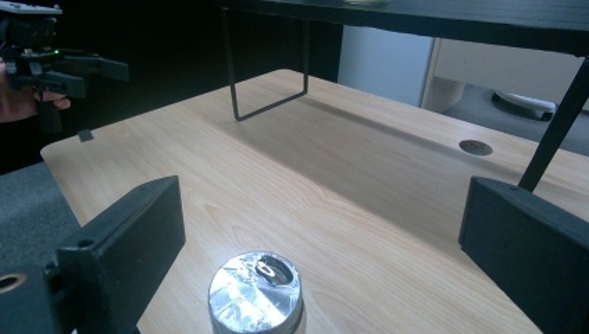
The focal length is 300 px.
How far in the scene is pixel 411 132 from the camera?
2.093 ft

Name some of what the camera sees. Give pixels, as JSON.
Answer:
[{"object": "foil-lidded jar", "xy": [256, 292]}]

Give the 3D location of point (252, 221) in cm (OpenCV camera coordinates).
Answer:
(-5.9, 7.7, 42.9)

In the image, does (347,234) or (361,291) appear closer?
(361,291)

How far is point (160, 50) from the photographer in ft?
3.97

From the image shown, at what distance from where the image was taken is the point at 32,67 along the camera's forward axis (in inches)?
17.41

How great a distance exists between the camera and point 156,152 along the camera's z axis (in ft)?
1.96

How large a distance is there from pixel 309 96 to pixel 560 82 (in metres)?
1.30

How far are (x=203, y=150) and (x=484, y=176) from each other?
508 mm

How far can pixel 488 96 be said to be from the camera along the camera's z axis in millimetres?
2448

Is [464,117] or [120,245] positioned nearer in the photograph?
[120,245]

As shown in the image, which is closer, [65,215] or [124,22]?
[124,22]

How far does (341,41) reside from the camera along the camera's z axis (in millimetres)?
2134

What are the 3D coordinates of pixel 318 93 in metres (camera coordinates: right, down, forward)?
(0.069, -0.206, 0.846)

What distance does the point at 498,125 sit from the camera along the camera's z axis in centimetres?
203.2

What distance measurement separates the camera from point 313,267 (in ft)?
1.18

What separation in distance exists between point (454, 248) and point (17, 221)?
1788 millimetres

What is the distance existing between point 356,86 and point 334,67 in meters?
0.22
